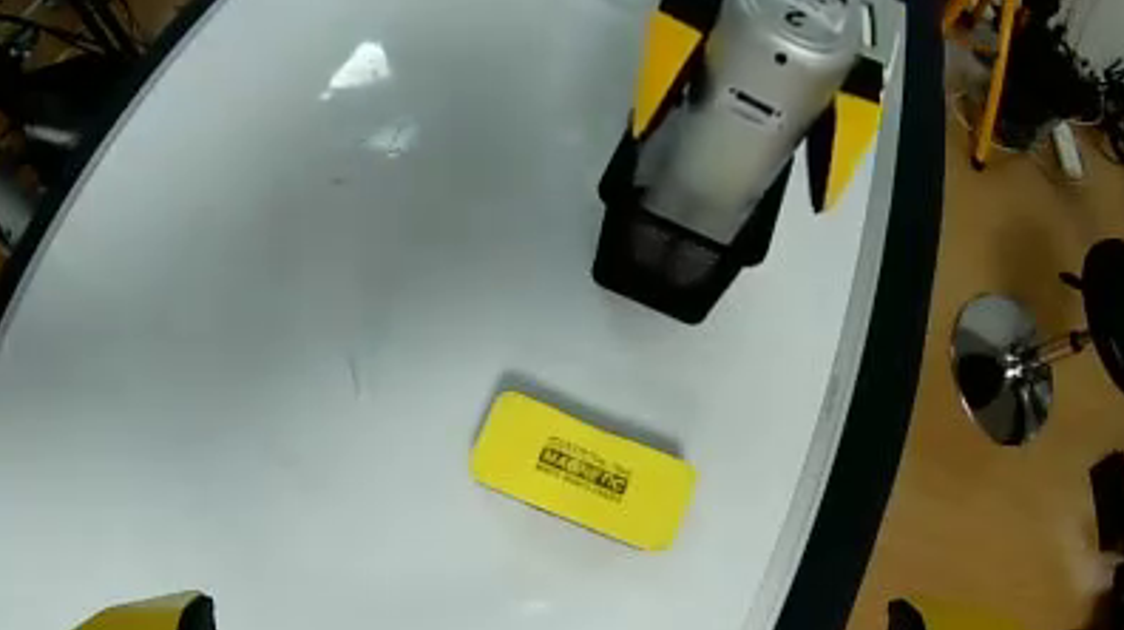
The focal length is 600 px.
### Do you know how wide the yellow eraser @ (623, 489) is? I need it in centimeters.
4.8

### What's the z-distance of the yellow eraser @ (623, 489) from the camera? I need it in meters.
0.288

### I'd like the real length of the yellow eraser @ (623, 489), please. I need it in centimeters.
10.8

